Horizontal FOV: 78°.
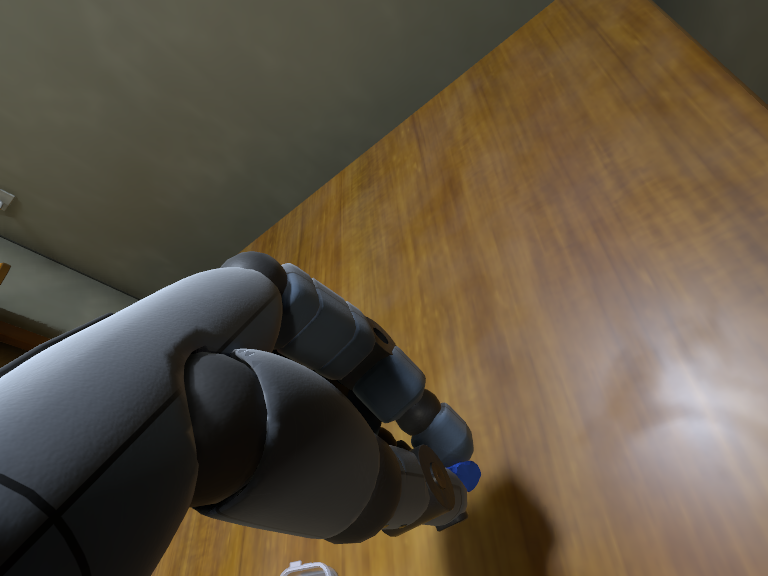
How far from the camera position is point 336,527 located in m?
0.09

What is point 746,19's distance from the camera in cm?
39.7

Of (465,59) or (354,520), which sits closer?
(354,520)

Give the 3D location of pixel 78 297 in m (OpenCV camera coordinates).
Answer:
(-0.365, 0.011, 0.567)

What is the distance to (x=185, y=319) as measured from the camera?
0.252 ft

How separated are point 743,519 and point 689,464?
0.71 inches

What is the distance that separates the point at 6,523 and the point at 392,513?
2.78 inches

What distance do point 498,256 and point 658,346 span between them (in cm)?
8.7

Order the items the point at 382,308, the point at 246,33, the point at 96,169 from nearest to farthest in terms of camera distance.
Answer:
1. the point at 382,308
2. the point at 246,33
3. the point at 96,169

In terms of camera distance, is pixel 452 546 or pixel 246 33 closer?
pixel 452 546

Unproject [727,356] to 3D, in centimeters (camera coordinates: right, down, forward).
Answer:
(10.8, 2.2, 15.0)

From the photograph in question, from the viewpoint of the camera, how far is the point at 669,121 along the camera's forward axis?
0.20 metres

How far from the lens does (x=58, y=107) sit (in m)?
0.42

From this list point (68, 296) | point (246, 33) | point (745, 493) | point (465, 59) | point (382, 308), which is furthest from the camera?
point (68, 296)

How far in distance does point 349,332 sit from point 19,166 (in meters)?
0.50

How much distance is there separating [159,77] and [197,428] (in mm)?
429

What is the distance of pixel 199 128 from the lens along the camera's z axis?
0.45m

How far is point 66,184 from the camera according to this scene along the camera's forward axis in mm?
484

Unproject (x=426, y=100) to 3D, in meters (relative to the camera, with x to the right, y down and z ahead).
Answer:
(0.039, -0.172, 0.436)

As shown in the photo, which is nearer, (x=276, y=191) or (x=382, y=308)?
(x=382, y=308)

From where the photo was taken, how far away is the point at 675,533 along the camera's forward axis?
13.8 centimetres

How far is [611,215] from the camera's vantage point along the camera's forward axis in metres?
0.20

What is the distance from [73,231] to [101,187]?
0.269 feet
